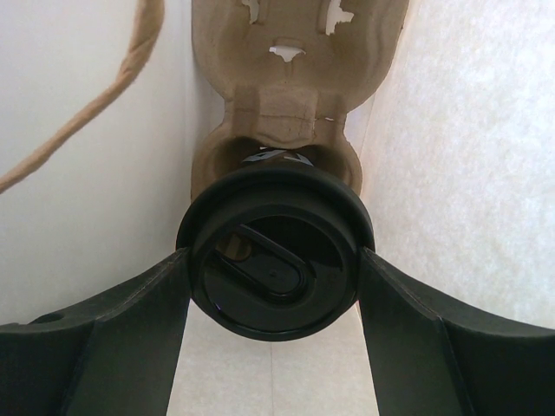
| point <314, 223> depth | 12.6 cm. |
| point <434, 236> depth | 21.9 cm. |
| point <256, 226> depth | 13.3 cm. |
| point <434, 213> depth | 21.6 cm. |
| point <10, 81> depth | 15.4 cm. |
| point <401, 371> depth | 9.3 cm. |
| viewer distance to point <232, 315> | 14.6 cm. |
